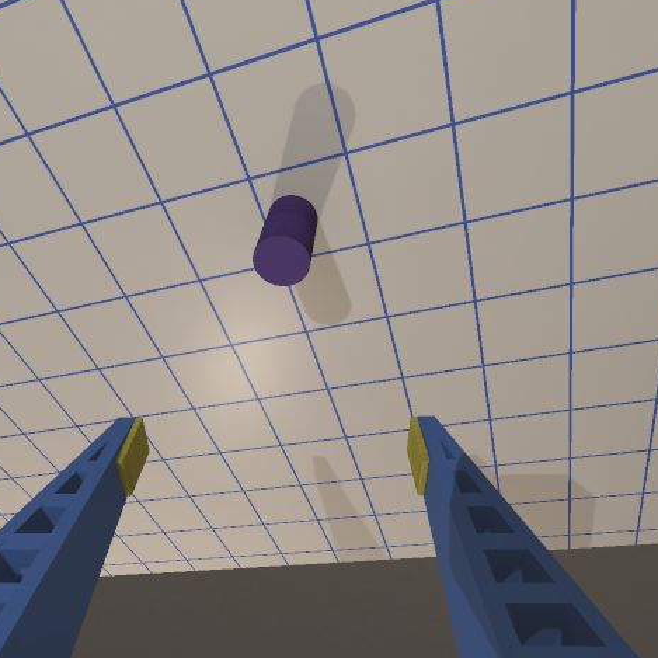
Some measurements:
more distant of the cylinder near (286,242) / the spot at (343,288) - the spot at (343,288)
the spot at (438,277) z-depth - 0.218 m
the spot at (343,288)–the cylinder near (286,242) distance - 0.059 m
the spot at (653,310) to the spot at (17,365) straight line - 0.323 m
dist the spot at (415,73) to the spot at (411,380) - 0.147 m
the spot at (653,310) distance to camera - 0.223 m
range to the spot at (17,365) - 0.268 m
